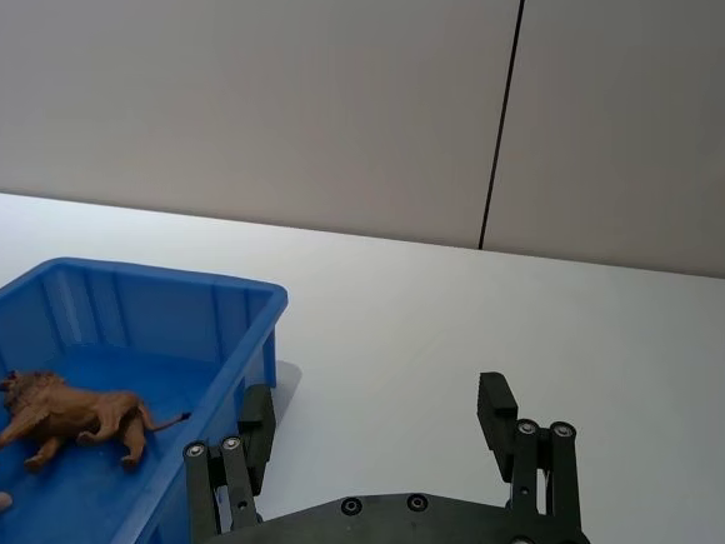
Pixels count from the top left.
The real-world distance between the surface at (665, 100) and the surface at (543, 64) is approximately 12 cm.
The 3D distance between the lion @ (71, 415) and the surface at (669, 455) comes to 36 cm.
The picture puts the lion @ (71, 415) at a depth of 28 cm.
